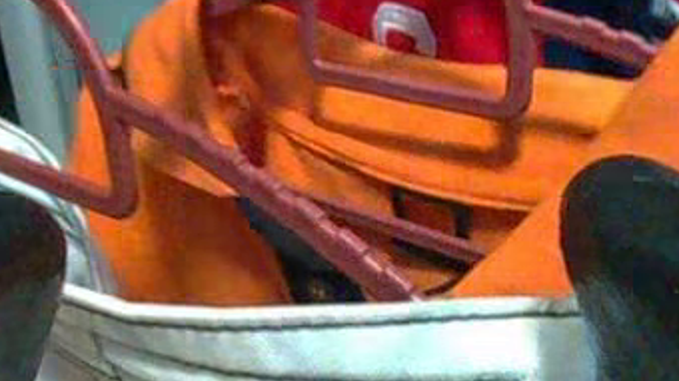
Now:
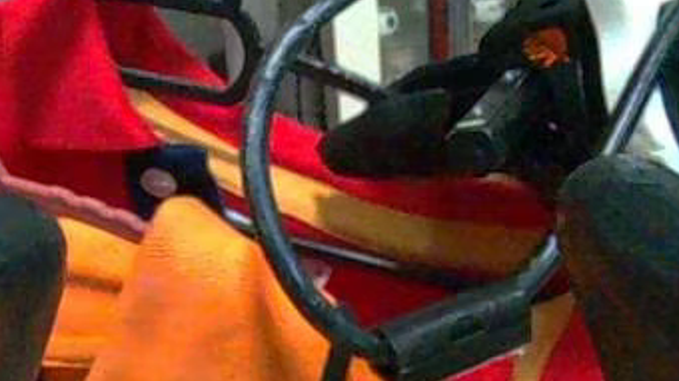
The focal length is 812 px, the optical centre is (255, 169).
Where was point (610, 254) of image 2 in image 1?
on the gripper
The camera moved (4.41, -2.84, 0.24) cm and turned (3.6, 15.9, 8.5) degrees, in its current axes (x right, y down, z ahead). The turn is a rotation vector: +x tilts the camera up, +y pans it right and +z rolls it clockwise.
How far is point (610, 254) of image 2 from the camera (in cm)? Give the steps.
In image 1: it moves with the camera, so can't triangulate
Depth ≈ 8.8 cm
